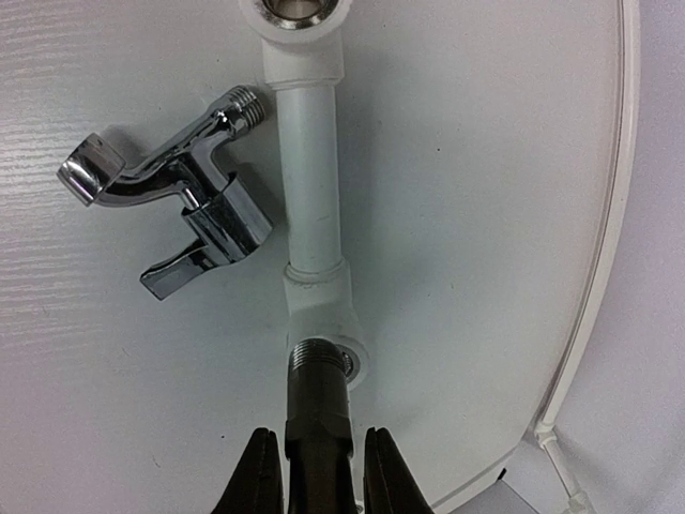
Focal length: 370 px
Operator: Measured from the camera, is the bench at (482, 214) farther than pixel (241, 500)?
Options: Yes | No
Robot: Yes
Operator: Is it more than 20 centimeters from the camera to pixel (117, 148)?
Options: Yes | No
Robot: No
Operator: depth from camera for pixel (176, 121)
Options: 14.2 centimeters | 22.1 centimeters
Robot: 14.2 centimeters
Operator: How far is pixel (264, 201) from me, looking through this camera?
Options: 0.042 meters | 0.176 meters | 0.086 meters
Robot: 0.176 meters
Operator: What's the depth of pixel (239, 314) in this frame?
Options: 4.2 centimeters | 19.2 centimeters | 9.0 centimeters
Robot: 19.2 centimeters
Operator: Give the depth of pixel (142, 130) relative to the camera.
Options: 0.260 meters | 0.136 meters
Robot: 0.136 meters
